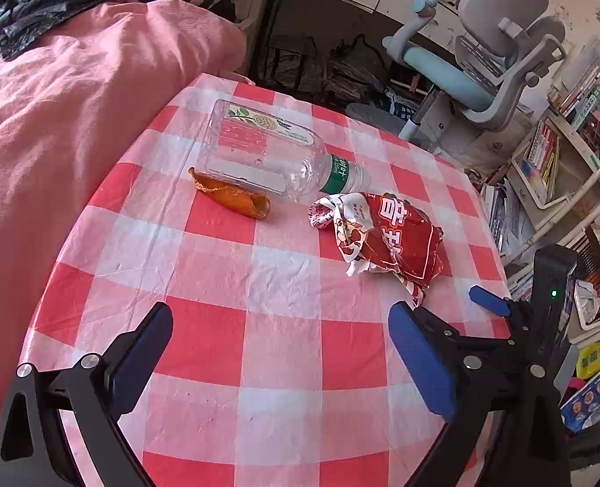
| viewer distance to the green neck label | 23.4 centimetres |
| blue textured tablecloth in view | no |
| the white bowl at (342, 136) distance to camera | not in the image |
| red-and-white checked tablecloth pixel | (281, 383) |
